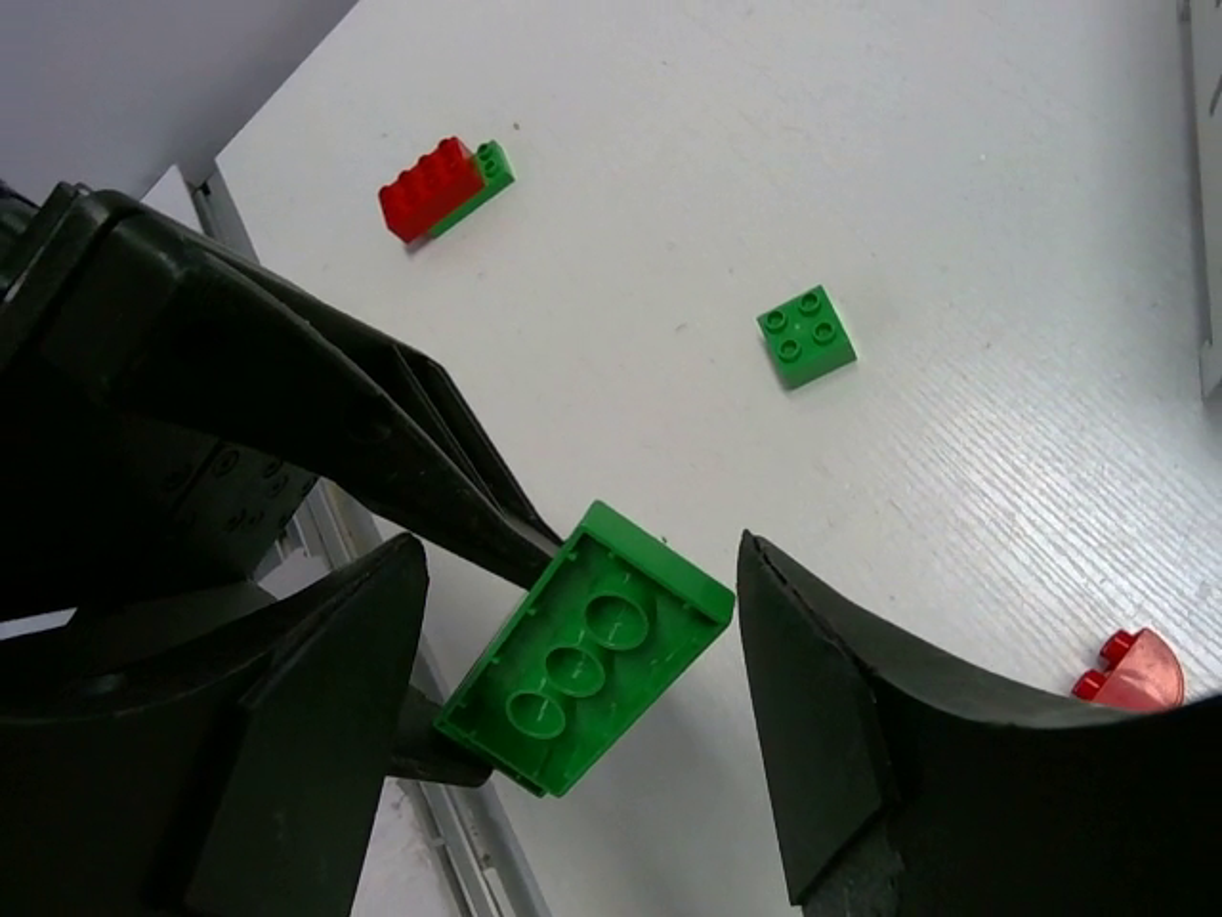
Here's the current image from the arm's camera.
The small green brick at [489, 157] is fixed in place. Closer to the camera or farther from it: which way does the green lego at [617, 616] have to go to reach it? Farther
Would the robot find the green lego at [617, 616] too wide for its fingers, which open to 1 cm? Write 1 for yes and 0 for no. 1
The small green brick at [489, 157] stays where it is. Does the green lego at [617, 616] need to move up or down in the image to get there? Up
